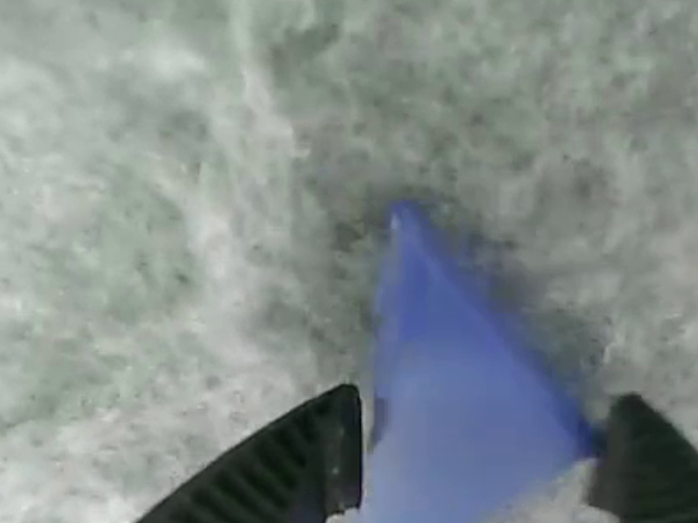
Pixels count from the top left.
The distance between the lens and the surface at <441, 95> is 106 mm.
The image puts the surface at <540, 53> at a depth of 102 mm.
The camera is separated from the violet-blue triangle @ <446, 393> by 118 mm.
In camera coordinates, the surface at <448, 94> has a depth of 106 mm.
The surface at <81, 224> sits 121 mm from the camera.
